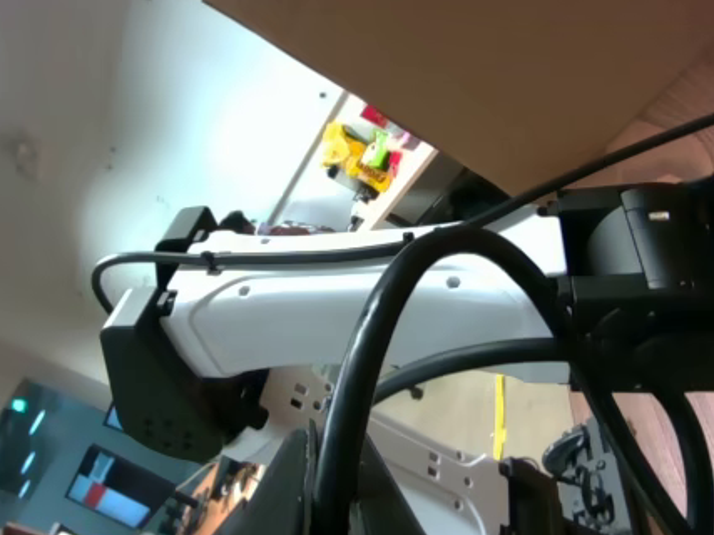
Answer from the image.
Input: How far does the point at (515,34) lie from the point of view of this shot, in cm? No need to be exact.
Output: 71 centimeters
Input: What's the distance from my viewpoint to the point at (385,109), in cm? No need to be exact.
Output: 84 centimeters
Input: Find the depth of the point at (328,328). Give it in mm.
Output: 241 millimeters
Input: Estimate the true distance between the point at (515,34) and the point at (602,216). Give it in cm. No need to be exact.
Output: 58 centimeters
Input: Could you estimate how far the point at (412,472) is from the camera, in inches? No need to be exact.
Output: 14 inches
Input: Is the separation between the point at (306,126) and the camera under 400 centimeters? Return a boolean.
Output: true
